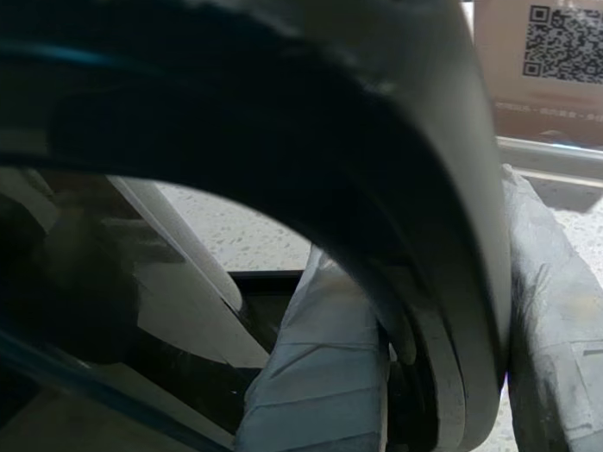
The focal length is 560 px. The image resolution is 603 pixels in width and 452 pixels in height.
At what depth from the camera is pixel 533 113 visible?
297mm

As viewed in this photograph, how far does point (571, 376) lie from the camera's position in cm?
7.2

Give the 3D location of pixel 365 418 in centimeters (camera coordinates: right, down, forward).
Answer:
(0.9, 2.6, 7.4)

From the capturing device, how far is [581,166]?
30.1 cm

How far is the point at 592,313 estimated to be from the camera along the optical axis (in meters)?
0.08

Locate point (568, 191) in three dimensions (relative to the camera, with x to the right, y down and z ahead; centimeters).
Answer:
(15.1, -1.9, 29.7)

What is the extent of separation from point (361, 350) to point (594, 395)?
3.4cm

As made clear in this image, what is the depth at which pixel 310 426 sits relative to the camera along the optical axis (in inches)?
2.90

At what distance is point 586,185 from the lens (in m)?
0.30

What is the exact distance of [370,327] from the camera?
87 mm

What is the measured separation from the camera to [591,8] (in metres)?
0.23

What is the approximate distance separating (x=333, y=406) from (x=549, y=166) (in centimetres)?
27.8

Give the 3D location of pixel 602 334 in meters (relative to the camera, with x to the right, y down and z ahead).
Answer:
(0.045, 0.016, 0.077)

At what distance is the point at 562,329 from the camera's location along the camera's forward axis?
0.08m
